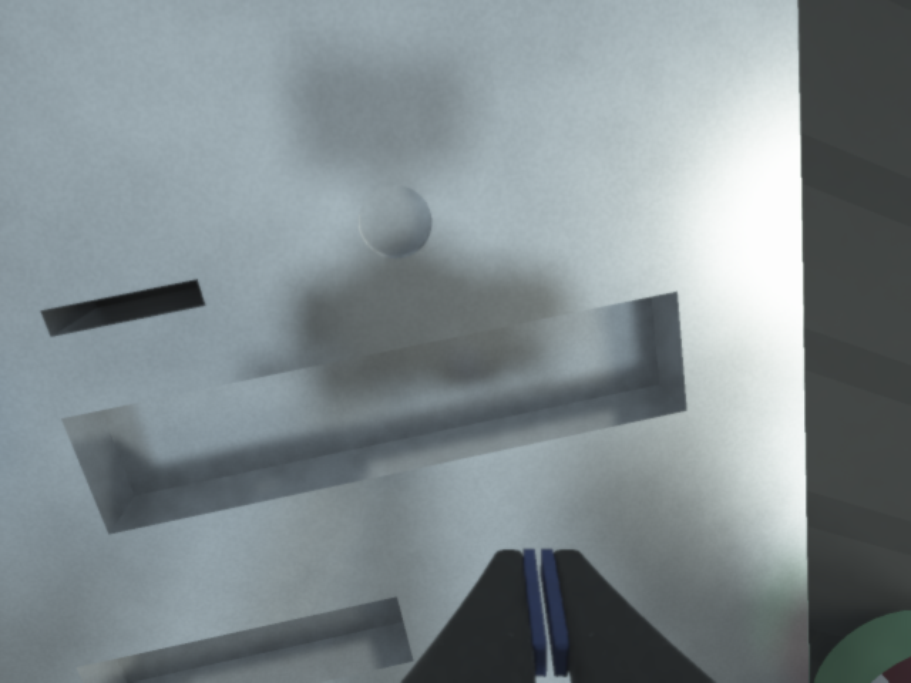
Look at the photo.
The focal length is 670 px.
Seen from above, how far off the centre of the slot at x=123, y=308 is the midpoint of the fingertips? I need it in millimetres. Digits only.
87

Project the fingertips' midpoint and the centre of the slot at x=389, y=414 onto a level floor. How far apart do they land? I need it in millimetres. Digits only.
31

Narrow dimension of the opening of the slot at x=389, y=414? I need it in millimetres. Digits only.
28

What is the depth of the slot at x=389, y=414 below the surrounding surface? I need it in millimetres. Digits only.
16

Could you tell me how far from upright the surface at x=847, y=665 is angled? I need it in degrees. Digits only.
0

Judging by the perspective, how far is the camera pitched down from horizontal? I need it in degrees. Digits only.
71

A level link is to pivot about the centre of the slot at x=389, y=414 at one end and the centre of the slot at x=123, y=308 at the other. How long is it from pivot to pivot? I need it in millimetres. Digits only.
56

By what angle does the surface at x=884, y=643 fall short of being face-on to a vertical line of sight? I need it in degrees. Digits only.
90

